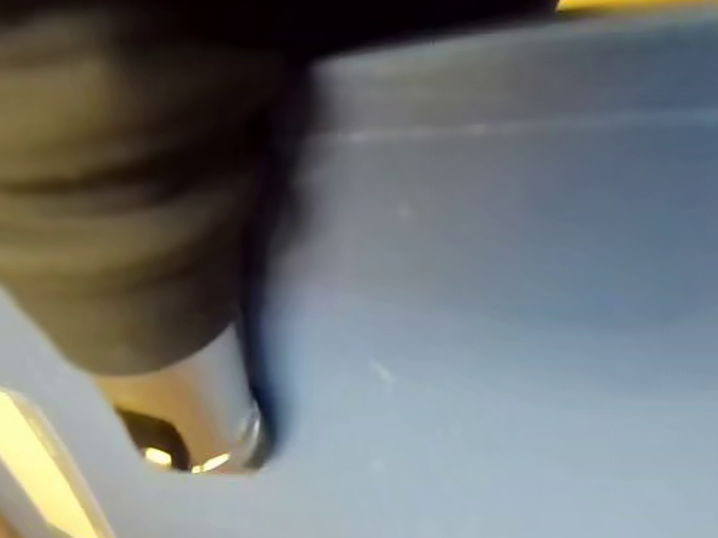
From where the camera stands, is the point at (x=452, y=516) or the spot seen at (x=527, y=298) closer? the spot seen at (x=527, y=298)
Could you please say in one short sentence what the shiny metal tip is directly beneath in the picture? The shiny metal tip is directly below the blurry brownish-grey ridged part.
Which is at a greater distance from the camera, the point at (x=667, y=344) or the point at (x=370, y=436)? the point at (x=370, y=436)
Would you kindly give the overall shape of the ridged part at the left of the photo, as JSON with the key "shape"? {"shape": "roughly cylindrical, tapering towards the bottom"}
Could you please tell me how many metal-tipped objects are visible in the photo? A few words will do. Just one
